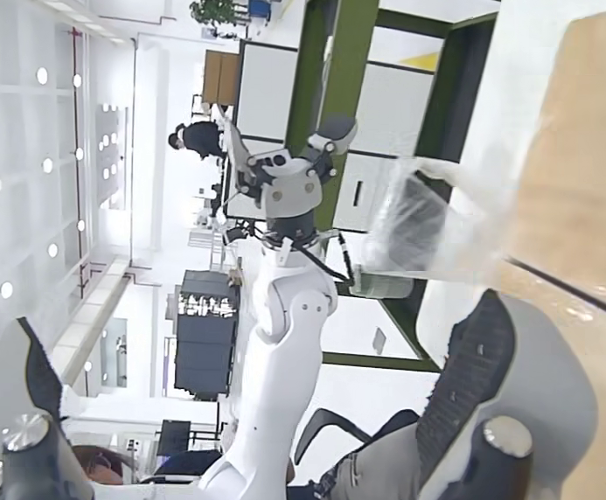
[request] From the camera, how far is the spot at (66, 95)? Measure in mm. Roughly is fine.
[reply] about 5962 mm
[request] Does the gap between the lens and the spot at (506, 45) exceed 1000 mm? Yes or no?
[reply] no
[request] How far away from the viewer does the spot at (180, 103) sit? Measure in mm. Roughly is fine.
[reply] about 5855 mm
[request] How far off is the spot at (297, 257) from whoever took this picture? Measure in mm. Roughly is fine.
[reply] about 487 mm
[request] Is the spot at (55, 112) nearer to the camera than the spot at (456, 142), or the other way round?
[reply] the spot at (456, 142)
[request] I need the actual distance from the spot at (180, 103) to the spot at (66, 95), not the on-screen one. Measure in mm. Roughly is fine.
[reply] about 1764 mm
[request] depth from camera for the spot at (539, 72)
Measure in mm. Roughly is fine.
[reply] about 442 mm
